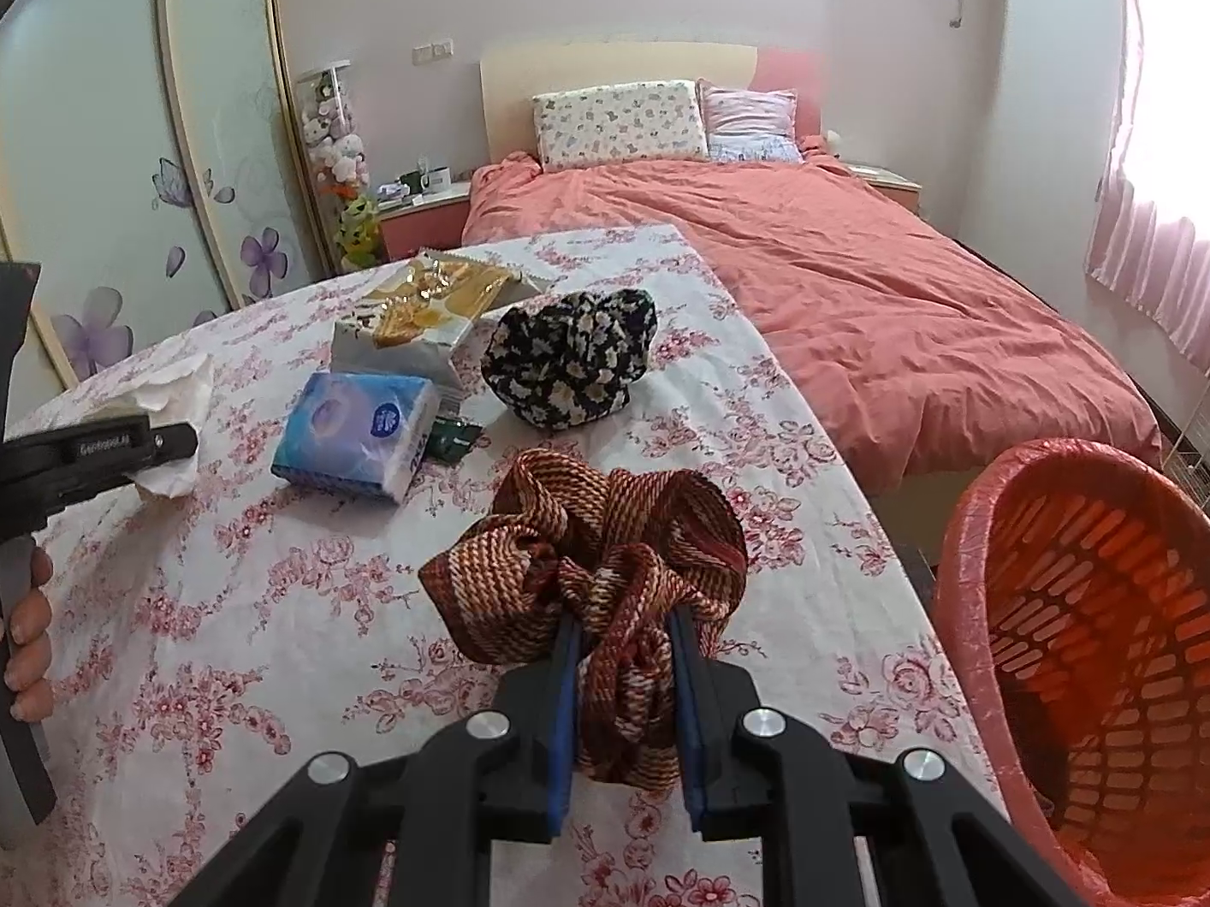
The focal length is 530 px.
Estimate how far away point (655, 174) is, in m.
1.60
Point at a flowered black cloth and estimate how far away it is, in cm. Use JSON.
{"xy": [560, 364], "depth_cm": 21.4}
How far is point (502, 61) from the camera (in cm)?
155.4
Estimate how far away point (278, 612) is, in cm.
16.7
